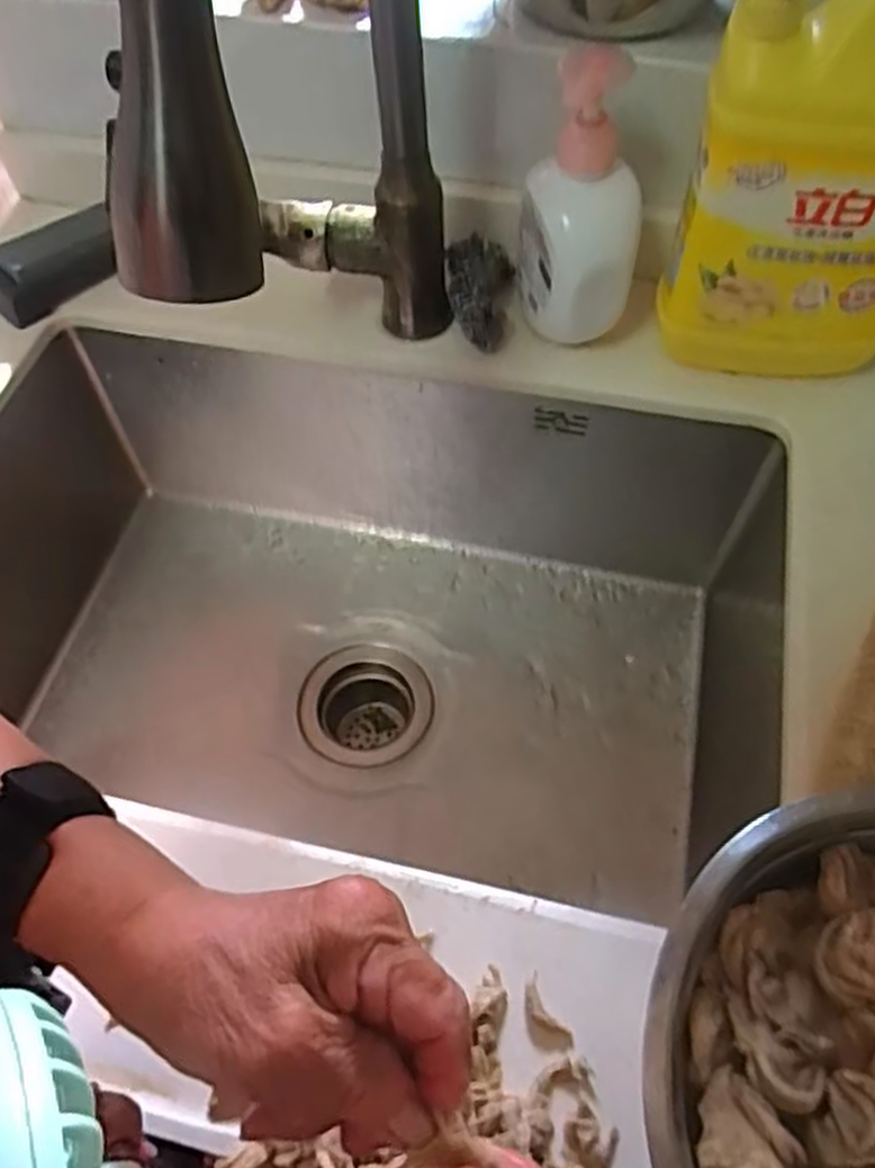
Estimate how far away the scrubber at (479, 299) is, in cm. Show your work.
Edge pixels: (489, 239), (471, 344)
Physical size ≈ 7.5 cm
Size in pixels = sqrt((489 - 471)^2 + (344 - 239)^2) = 107 px
Focal length ≈ 840 px
Depth = focal length * physical size / size in pixels = 840 * 7.5 / 107 = 58.9 cm
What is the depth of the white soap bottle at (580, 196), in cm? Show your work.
Edge pixels: (591, 45), (572, 346)
Physical size ≈ 18.9 cm
Size in pixels = sqrt((591 - 572)^2 + (346 - 45)^2) = 302 px
Depth = focal length * physical size / size in pixels = 840 * 18.9 / 302 = 52.6 cm
